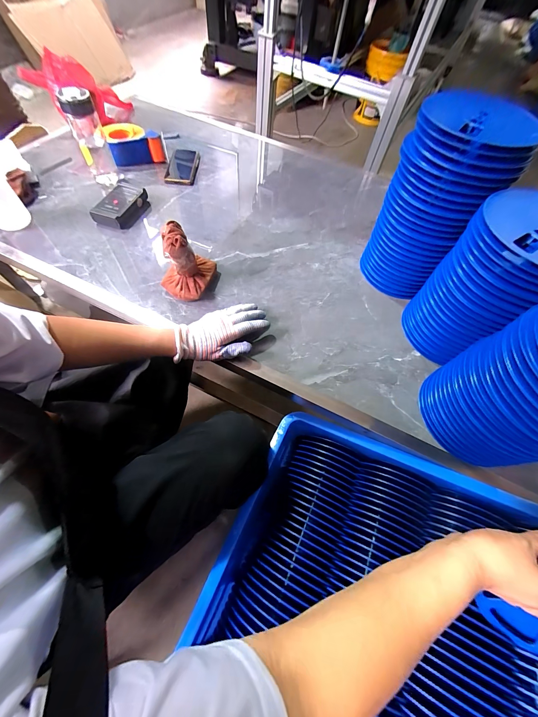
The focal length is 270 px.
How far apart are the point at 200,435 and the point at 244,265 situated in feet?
1.279

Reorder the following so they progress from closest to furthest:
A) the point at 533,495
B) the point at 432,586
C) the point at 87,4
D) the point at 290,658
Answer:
the point at 290,658
the point at 432,586
the point at 533,495
the point at 87,4

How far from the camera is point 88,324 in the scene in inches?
15.69

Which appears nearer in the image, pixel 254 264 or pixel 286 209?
pixel 254 264

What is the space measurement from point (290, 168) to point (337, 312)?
1.765 feet

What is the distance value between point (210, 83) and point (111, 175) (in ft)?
6.947

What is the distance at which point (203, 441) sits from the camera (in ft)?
1.192

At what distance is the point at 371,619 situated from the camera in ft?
0.762

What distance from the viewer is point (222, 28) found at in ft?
5.937

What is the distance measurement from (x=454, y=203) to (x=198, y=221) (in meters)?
0.529

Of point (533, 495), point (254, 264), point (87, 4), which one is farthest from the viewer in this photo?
point (87, 4)

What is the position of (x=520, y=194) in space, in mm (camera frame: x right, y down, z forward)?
(354, -231, 373)

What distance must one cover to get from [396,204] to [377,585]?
559 millimetres

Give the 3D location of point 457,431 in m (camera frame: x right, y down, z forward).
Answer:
(0.313, 0.121, 0.440)

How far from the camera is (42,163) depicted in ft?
2.292

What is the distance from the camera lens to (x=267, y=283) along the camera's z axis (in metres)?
0.580

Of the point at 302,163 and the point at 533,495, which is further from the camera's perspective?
the point at 302,163

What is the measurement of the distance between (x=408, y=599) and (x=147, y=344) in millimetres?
444

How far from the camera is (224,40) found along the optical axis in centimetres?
183.4

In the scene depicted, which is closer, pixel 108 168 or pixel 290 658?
pixel 290 658

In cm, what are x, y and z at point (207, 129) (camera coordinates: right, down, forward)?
(-19.6, -73.5, 85.0)

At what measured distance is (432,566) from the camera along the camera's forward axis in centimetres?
26.9

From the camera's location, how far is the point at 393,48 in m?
1.449
